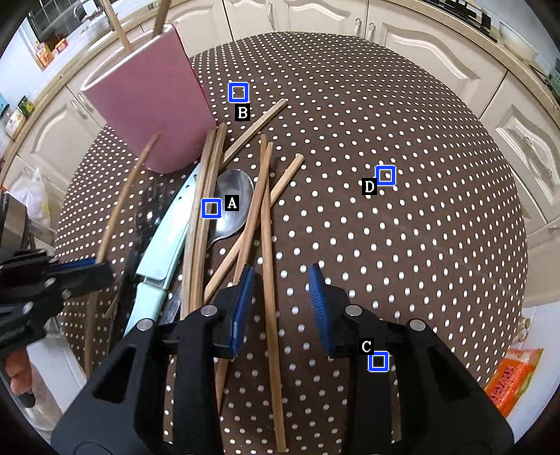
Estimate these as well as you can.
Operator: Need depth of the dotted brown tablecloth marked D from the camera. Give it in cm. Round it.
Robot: 14 cm
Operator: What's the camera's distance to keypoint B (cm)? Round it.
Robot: 19 cm
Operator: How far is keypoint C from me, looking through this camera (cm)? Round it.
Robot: 5 cm
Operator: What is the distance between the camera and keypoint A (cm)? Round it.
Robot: 14 cm
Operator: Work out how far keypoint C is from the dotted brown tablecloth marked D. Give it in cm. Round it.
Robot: 13 cm
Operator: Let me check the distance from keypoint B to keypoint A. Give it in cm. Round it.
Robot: 13 cm
